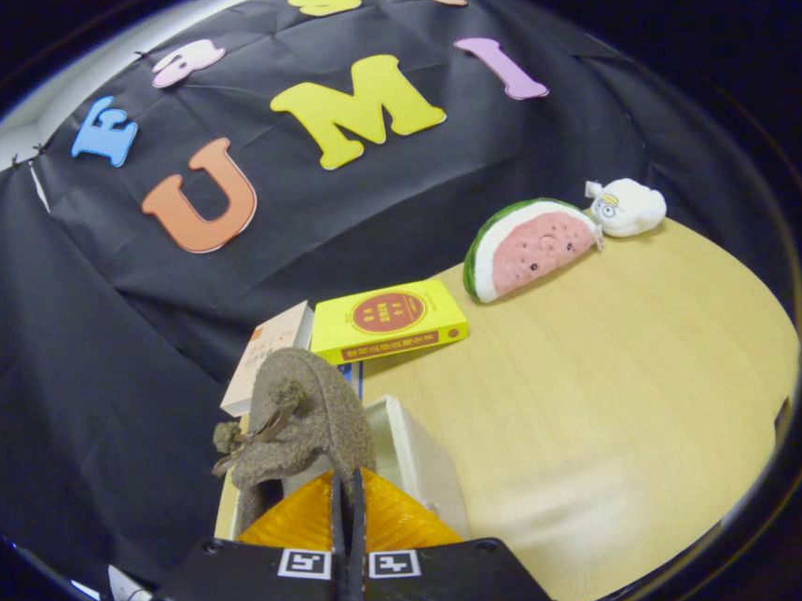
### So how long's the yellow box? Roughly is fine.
around 258 mm

